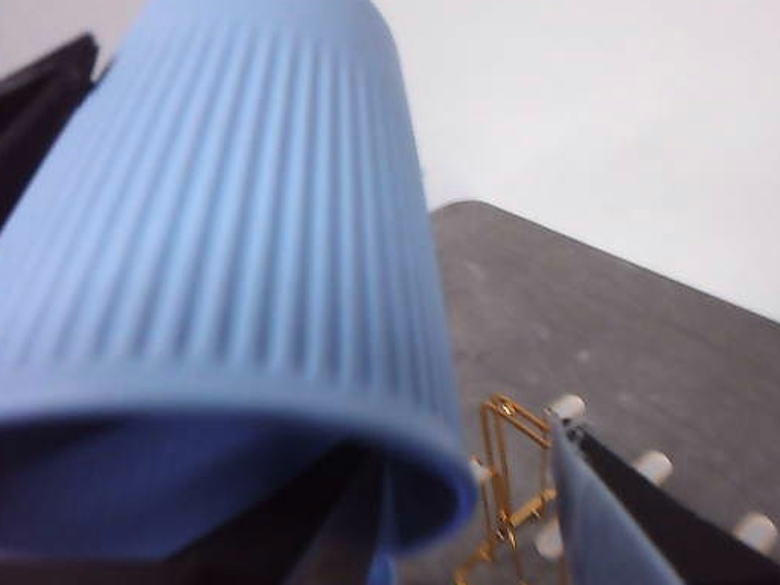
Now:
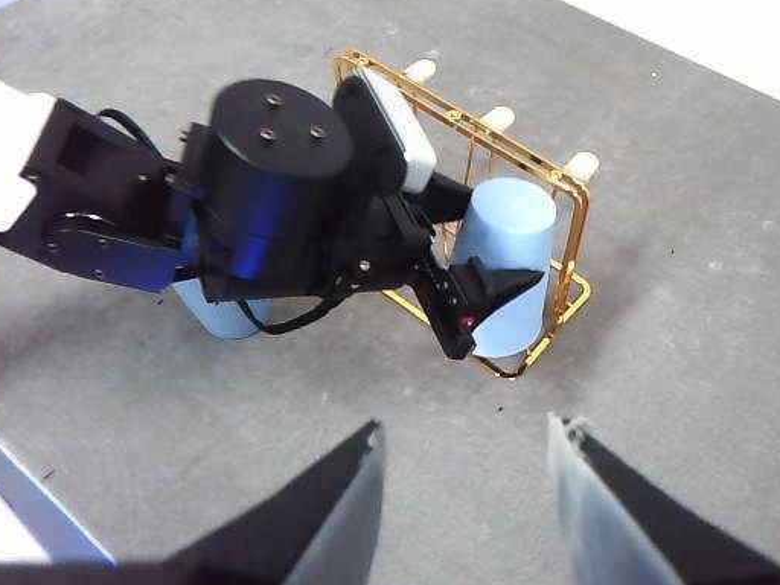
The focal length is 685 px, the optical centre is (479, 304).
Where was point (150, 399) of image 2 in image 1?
out of view
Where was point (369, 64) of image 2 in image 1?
[514, 413]
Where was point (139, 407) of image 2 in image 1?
out of view
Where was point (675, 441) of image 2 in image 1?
out of view
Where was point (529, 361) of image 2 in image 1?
out of view
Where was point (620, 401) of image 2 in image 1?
out of view
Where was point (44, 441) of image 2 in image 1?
out of view
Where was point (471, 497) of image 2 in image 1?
out of view
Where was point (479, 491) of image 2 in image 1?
out of view
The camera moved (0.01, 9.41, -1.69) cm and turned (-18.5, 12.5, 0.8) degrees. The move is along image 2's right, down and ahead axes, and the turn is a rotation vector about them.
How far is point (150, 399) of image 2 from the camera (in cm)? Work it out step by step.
Same point in image 1: out of view, so can't triangulate
Estimated depth ~ 52.4 cm
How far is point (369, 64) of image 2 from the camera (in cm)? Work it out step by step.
Same point in image 1: (514, 413)
Lens distortion: small
Without the rotation = (514, 413) rotated by (18.5, -12.5, -0.8) degrees = (362, 190)
Parallax in y = 190 - 64 = 126 px
Pixels from centre = 190 - 304 = -114 px
Depth = (focal length * move down - pixels from centre * move ahead) / parallax = (685 * 9.41 - (-114) * (-1.69)) / 126 = (6445.85 - 192.66) / 126 = 6253.19 / 126 = 49.6 cm
